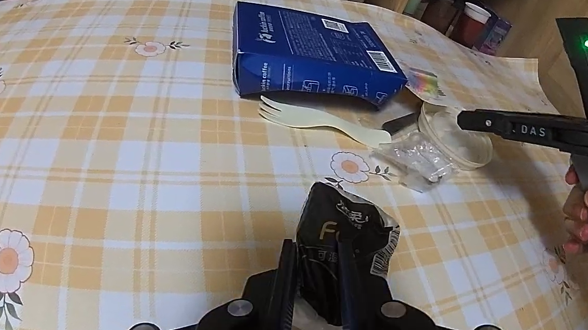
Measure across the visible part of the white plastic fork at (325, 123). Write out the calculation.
True span ≈ 11.5 cm
Opposite edges: (259, 107), (391, 140)
Span in the image = √((391 − 259)² + (140 − 107)²) = 136 px
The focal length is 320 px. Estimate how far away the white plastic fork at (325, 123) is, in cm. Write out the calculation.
Depth = focal length × true span / span in the image = 320 × 11.5 / 136 = 27.1 cm
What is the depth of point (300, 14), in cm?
30.6
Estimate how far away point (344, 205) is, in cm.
13.6
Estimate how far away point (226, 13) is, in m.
0.35
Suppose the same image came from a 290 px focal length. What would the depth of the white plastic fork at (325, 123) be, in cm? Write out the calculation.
Depth = focal length × true span / span in the image = 290 × 11.5 / 136 = 24.5 cm
